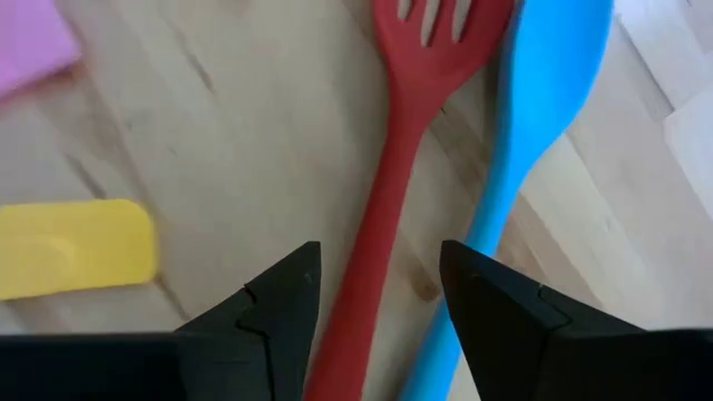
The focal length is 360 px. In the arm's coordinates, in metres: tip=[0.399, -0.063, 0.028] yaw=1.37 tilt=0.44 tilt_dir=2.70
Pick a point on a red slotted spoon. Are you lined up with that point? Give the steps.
Red slotted spoon: at (392, 216)
Where the gripper would land: (374, 253)
Error right in the image ≈ 0.007 m
Error up in the image ≈ 0.014 m
Image right, in the arm's axes = (cos(yaw), sin(yaw)) = (cos(1.37), sin(1.37)) = (0.199, 0.980)
Image up, in the arm's axes = (-sin(yaw), cos(yaw)) = (-0.980, 0.199)
Move = error right × image right + error up × image up = 0.007 × (0.199, 0.980) + 0.014 × (-0.980, 0.199) = (-0.012, 0.010) m
Target = tip + move = (0.399, -0.063) + (-0.012, 0.010) = (0.387, -0.053) m
Length of the move = √((-0.012)² + 0.010²) = 0.016 m
Lined up (within 0.02 m)? 0.016 < 0.02, so yes
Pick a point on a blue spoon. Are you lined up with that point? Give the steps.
Blue spoon: at (524, 167)
Where the gripper would land: (374, 253)
Error right in the image ≈ 0.060 m
Error up in the image ≈ 0.034 m
Image right, in the arm's axes = (cos(yaw), sin(yaw)) = (cos(1.37), sin(1.37)) = (0.199, 0.980)
Image up, in the arm's axes = (-sin(yaw), cos(yaw)) = (-0.980, 0.199)
Move = error right × image right + error up × image up = 0.060 × (0.199, 0.980) + 0.034 × (-0.980, 0.199) = (-0.021, 0.066) m
Target = tip + move = (0.399, -0.063) + (-0.021, 0.066) = (0.378, 0.003) m
Length of the move = √((-0.021)² + 0.066²) = 0.069 m
Lined up (within 0.02 m)? 0.069 ≥ 0.02, so no
